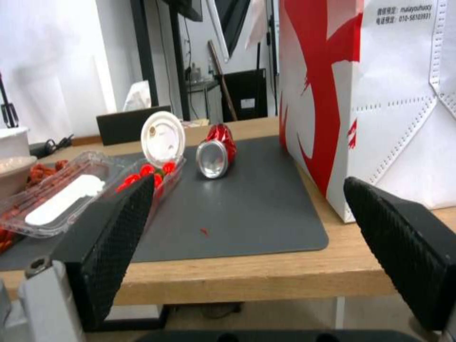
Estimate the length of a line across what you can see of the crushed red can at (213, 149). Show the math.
Actual span ≈ 6.6 cm
Edges: (202, 142), (232, 162)
Span in the image = √((232 − 202)² + (162 − 142)²) = 36 px
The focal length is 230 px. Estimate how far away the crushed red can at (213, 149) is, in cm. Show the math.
Distance = focal length × actual span / span in the image = 230 × 6.6 / 36 = 42.2 cm
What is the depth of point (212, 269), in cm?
23.3
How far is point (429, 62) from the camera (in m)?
0.222
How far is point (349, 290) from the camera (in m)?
0.205
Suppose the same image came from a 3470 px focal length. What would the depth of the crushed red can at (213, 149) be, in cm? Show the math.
Distance = focal length × actual span / span in the image = 3470 × 6.6 / 36 = 636.2 cm
